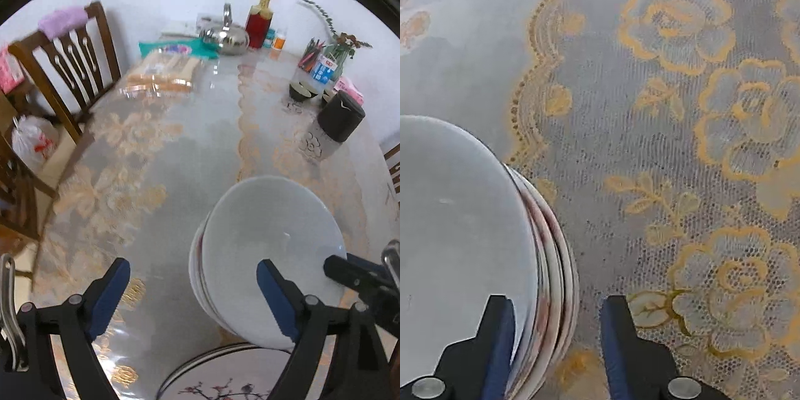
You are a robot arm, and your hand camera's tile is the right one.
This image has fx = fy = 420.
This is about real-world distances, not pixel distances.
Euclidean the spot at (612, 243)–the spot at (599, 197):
2.7 cm
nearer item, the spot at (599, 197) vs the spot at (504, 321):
The spot at (504, 321)
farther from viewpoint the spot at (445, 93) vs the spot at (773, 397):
The spot at (445, 93)
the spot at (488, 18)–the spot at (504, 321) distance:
24.7 cm
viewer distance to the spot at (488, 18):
28.1 cm
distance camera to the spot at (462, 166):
13.1 cm
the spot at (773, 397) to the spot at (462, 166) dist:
18.5 cm
